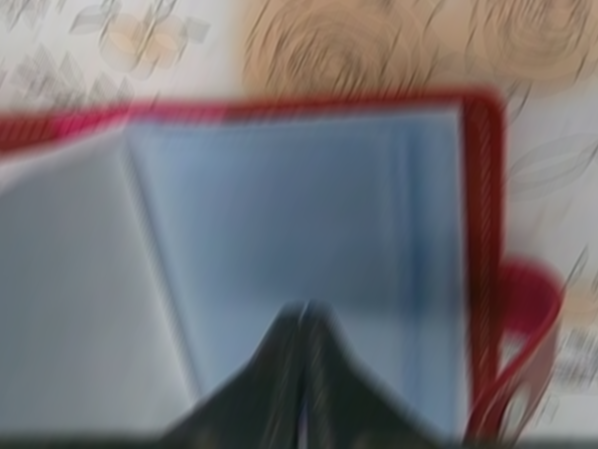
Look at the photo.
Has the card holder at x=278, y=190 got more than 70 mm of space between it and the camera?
Yes.
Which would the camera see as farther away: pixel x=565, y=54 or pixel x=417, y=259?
Pixel x=417, y=259.
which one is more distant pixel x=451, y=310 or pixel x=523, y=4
Pixel x=451, y=310.
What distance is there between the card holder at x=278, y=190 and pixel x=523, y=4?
Approx. 63 mm.
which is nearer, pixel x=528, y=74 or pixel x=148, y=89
Pixel x=528, y=74.
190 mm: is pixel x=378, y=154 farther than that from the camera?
No.
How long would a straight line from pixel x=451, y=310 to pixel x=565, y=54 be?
Approx. 61 mm.
